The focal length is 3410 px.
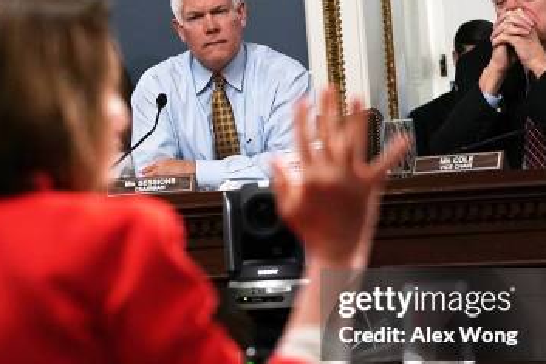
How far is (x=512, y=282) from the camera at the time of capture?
636cm

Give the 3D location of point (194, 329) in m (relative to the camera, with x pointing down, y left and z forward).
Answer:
(0.12, 0.06, 2.70)

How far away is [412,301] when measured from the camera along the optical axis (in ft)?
18.1

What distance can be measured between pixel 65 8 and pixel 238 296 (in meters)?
2.60

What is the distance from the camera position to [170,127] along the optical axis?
9491 mm

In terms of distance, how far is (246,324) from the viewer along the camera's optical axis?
16.9ft

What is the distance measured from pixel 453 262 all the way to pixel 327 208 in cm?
453

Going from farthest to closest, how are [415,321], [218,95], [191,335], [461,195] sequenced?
1. [218,95]
2. [461,195]
3. [415,321]
4. [191,335]

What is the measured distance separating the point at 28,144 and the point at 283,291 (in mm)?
2570

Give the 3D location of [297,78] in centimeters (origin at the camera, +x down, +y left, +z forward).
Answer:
(-29, -7, 964)

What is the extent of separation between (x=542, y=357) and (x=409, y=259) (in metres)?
2.10

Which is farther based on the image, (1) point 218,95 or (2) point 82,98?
(1) point 218,95

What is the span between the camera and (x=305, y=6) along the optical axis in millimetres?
11913

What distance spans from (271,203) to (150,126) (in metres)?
4.47

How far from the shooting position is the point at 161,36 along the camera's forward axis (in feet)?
40.2

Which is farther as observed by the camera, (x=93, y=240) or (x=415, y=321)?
(x=415, y=321)

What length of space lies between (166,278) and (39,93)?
0.70ft

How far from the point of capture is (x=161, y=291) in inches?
107

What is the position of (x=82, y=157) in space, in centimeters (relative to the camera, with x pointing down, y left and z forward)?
(-2, 16, 288)

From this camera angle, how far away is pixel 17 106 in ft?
9.24

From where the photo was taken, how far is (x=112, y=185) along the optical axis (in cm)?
807

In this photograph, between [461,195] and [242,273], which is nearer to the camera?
[242,273]

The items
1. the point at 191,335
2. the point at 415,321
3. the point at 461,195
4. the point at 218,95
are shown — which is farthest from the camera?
the point at 218,95
